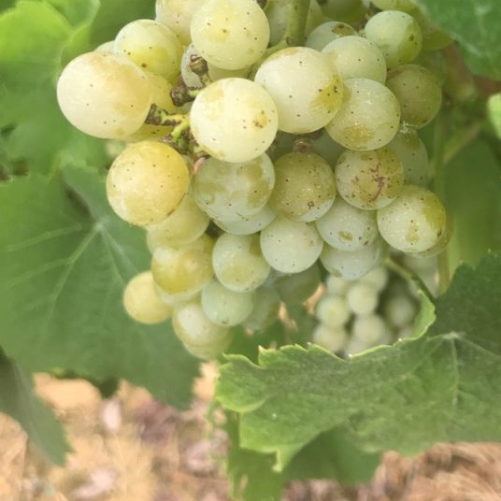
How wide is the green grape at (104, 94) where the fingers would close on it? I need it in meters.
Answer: about 0.015 meters
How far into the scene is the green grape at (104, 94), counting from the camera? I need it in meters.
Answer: about 0.230 meters
